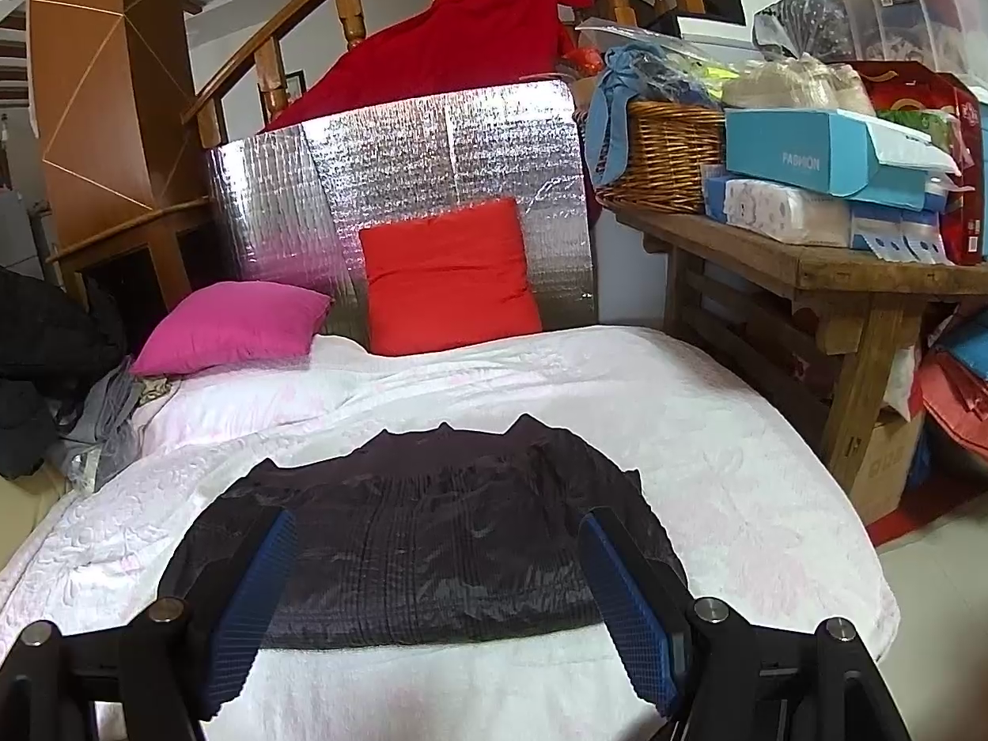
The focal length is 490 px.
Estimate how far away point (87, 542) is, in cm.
61.6
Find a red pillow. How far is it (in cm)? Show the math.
Pixel: (448, 281)
Edges: (368, 293), (525, 264)
Apparent size = sqrt((525 - 368)^2 + (293 - 264)^2) = 160 px
Real size: about 39.5 cm
Depth = focal length * real size / apparent size = 490 * 39.5 / 160 = 121.0 cm
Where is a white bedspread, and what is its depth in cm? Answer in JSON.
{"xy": [764, 531], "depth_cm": 43.1}
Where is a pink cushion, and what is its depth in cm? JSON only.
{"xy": [255, 320], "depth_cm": 92.2}
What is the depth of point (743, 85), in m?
0.59
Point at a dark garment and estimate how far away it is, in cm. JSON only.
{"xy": [444, 534], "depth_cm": 44.3}
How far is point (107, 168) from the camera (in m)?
0.98
